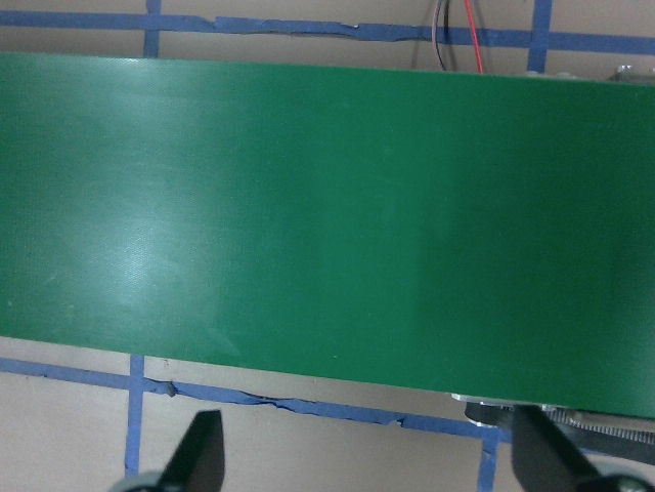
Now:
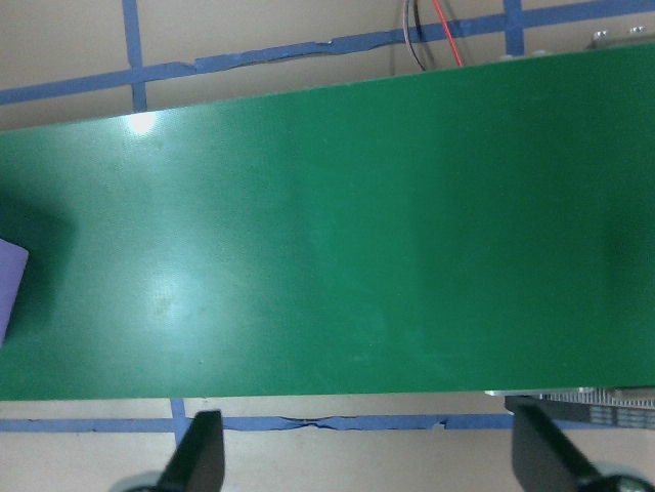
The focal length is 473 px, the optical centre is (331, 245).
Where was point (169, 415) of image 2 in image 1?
[126, 372]
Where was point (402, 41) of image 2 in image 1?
[428, 39]
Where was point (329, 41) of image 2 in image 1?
[355, 25]
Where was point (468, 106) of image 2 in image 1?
[487, 115]
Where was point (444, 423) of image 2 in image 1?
[401, 422]
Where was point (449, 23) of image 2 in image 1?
[478, 30]
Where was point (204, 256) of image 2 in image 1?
[194, 219]
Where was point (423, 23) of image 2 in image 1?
[450, 25]
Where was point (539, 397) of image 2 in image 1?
[501, 411]
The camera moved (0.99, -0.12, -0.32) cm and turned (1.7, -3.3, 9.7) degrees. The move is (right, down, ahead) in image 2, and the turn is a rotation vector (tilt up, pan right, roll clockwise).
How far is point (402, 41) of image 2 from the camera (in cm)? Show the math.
In image 1: (428, 39)
Lens distortion: small
With the camera's turn undone = (428, 39) rotated by (-1.7, 3.3, -9.7) degrees = (420, 38)
Parallax in x = 420 - 402 = 18 px
Pixels from centre = 420 - 331 = 89 px
Depth = (focal length × move right - pixels from centre × move ahead) / parallax = (473 × 0.99 - 89 × (-0.32)) / 18 = (468.27 - (-28.48)) / 18 = 496.75 / 18 = 27.6 cm
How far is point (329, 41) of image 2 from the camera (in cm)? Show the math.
In image 1: (355, 25)
Lens distortion: small
With the camera's turn undone = (355, 25) rotated by (-1.7, 3.3, -9.7) degrees = (346, 38)
Parallax in x = 346 - 329 = 17 px
Pixels from centre = 346 - 331 = 15 px
Depth = (focal length × move right - pixels from centre × move ahead) / parallax = (473 × 0.99 - 15 × (-0.32)) / 17 = (468.27 - (-4.8)) / 17 = 473.07 / 17 = 27.8 cm
